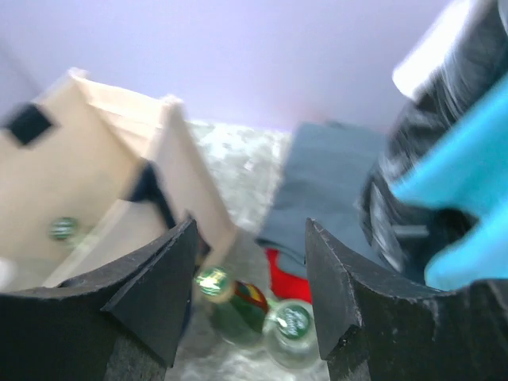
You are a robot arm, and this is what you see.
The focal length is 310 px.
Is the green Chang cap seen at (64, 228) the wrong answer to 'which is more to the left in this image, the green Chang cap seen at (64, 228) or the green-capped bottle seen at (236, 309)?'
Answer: No.
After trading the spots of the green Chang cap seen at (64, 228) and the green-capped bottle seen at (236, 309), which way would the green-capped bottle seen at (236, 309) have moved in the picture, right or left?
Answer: Left.
